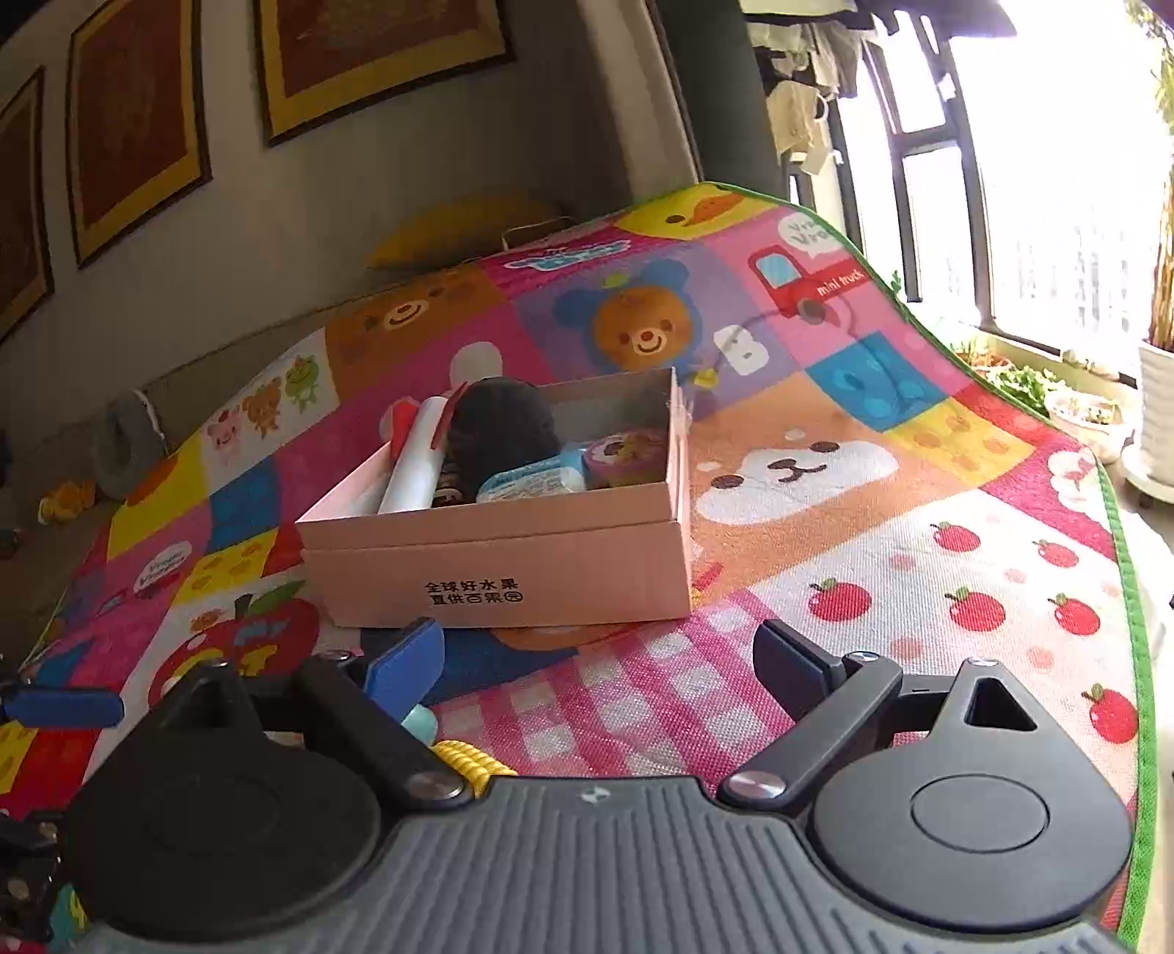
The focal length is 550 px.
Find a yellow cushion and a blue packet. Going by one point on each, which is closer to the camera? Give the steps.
Yellow cushion: at (456, 228), depth ≈ 97.5 cm
Blue packet: at (533, 481), depth ≈ 29.6 cm
Depths: 29.6 < 97.5
Closer to the camera: blue packet
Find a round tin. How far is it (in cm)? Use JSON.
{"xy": [630, 456], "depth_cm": 31.2}
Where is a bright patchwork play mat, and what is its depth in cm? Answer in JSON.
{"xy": [916, 558], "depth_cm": 24.2}
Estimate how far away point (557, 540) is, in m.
0.233
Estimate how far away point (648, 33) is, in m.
0.547
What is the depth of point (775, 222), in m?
0.499
